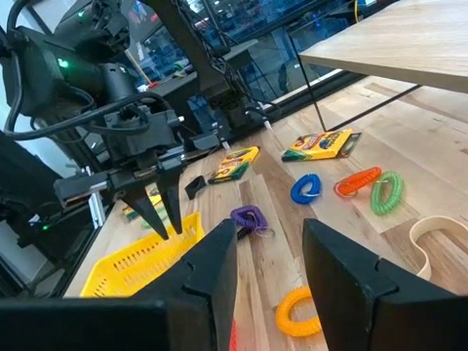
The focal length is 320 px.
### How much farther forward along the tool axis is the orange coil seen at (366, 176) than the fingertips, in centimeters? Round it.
26 centimeters

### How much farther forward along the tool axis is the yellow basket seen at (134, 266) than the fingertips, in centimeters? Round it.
24 centimeters

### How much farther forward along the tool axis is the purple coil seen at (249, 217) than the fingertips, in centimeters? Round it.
28 centimeters

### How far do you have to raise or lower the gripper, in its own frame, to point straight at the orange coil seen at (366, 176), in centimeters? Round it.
8 centimeters down

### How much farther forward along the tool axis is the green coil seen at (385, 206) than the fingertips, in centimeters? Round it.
20 centimeters

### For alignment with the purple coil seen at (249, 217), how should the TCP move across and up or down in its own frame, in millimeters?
10 millimeters left; 143 millimeters down

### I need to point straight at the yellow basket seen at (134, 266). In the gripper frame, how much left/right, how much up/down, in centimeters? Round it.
16 centimeters left; 19 centimeters down

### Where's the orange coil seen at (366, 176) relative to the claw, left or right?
right

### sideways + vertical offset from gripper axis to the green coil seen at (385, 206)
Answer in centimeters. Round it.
13 centimeters right; 9 centimeters down

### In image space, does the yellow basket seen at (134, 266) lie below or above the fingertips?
below

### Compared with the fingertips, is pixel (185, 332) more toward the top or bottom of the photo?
bottom

